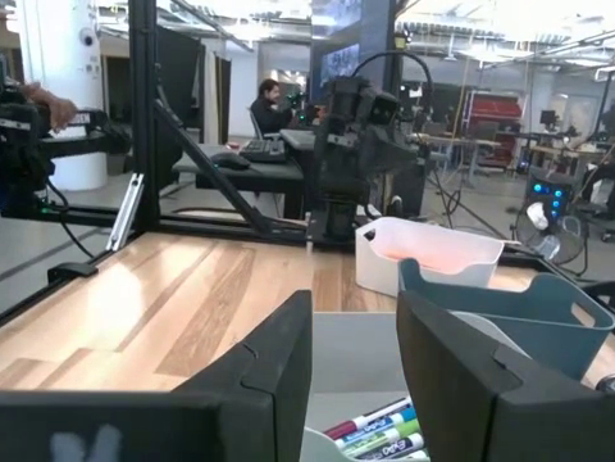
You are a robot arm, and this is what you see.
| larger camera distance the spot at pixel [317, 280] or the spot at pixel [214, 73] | spot at pixel [214, 73] |
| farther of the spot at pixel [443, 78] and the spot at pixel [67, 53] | spot at pixel [443, 78] |
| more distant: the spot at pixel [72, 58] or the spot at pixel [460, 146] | spot at pixel [460, 146] |
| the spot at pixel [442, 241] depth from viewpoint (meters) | 0.66 |
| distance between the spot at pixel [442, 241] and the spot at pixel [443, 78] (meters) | 4.06 |
